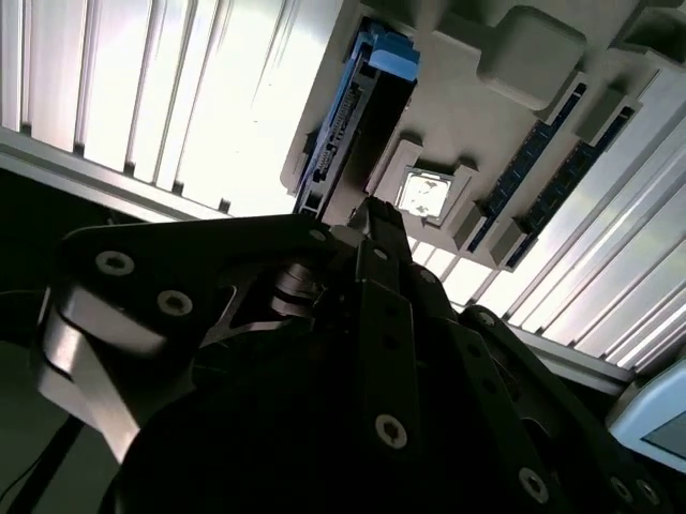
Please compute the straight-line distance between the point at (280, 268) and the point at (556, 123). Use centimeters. 24.7
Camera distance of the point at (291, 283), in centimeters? 11.5
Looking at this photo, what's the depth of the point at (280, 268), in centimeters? 11.1
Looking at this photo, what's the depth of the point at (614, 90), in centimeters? 28.5
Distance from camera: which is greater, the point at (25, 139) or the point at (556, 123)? point at (25, 139)
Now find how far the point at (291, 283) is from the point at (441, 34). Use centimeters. 22.7
